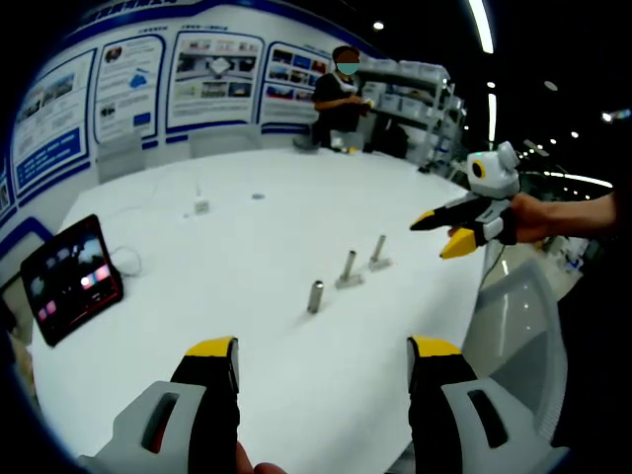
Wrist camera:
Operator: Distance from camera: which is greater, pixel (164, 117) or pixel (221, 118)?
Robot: Pixel (221, 118)
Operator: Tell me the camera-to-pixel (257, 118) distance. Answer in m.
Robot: 1.992 m
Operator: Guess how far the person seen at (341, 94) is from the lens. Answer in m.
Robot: 1.335 m
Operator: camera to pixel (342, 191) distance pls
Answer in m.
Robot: 0.709 m
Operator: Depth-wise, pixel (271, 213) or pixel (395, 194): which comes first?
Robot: Pixel (271, 213)
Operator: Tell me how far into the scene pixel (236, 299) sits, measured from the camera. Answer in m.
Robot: 0.284 m
